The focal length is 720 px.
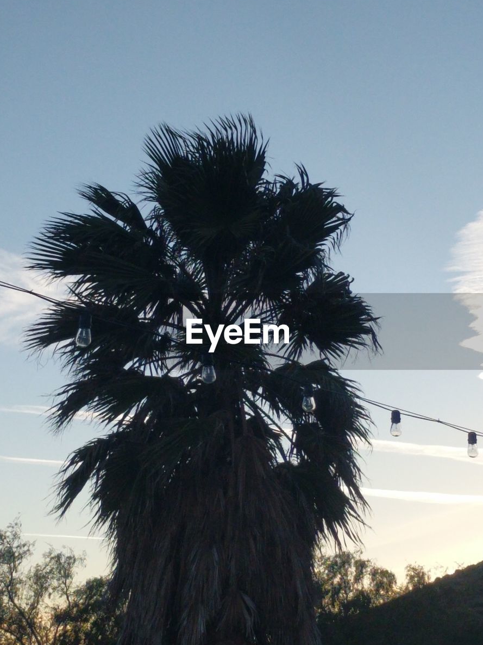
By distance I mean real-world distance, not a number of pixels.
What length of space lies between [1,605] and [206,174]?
21806 mm

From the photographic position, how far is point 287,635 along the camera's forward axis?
927 centimetres

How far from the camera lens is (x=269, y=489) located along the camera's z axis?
9530mm

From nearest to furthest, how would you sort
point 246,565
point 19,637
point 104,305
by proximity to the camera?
point 246,565
point 104,305
point 19,637

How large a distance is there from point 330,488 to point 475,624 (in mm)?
13310

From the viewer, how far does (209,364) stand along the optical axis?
905cm

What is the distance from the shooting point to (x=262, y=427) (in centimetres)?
1064

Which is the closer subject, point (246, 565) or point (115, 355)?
point (246, 565)

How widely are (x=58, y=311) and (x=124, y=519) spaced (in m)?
3.29

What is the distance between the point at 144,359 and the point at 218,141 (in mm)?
3356

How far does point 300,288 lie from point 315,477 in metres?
2.84

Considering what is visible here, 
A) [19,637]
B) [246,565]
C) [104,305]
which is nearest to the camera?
[246,565]

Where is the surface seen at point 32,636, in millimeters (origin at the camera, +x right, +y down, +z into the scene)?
(-7642, 11463, 26103)

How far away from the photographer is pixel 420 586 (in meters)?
25.9

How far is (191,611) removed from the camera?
8768 millimetres

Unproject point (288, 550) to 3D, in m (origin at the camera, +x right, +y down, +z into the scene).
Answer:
(0.61, 2.96, 9.31)

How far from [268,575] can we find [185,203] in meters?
5.26

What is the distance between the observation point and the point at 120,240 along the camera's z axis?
10.9m

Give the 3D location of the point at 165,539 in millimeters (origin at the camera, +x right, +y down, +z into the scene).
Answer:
(-996, 2842, 9377)

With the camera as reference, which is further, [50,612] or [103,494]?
[50,612]

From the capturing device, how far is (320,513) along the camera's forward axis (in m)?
10.3

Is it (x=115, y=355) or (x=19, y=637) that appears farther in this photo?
(x=19, y=637)

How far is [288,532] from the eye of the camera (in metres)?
9.40
